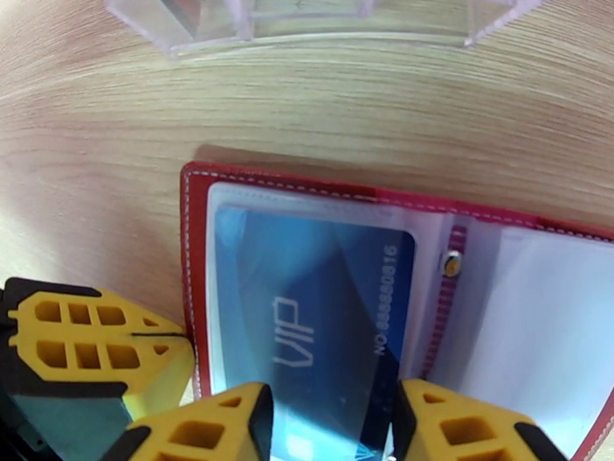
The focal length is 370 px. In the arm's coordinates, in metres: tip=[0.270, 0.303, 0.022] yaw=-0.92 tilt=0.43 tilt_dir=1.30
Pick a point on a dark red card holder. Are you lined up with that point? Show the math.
Dark red card holder: at (195, 289)
Going straight down, the gripper lands at: (335, 396)
Offset right in the image ≈ -0.047 m
Offset up in the image ≈ 0.022 m
Image right, in the arm's axes = (cos(yaw), sin(yaw)) = (cos(-0.92), sin(-0.92)) = (0.606, -0.796)
Image up, in the arm's axes = (-sin(yaw), cos(yaw)) = (0.796, 0.606)
Move = offset right × image right + offset up × image up = -0.047 × (0.606, -0.796) + 0.022 × (0.796, 0.606) = (-0.011, 0.051) m
Target = tip + move = (0.270, 0.303) + (-0.011, 0.051) = (0.259, 0.354) m
Distance to move = √((-0.011)² + 0.051²) = 0.052 m
Lined up (within 0.02 m)? 0.052 ≥ 0.02, so no
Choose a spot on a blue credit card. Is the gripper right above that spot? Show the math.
Blue credit card: at (316, 308)
Going straight down, the gripper lands at: (335, 396)
Offset right in the image ≈ -0.004 m
Offset up in the image ≈ 0.026 m
Image right, in the arm's axes = (cos(yaw), sin(yaw)) = (cos(-0.92), sin(-0.92)) = (0.606, -0.796)
Image up, in the arm's axes = (-sin(yaw), cos(yaw)) = (0.796, 0.606)
Move = offset right × image right + offset up × image up = -0.004 × (0.606, -0.796) + 0.026 × (0.796, 0.606) = (0.018, 0.019) m
Target = tip + move = (0.270, 0.303) + (0.018, 0.019) = (0.288, 0.322) m
Distance to move = √(0.018² + 0.019²) = 0.026 m
Lined up (within 0.02 m)? 0.026 ≥ 0.02, so no
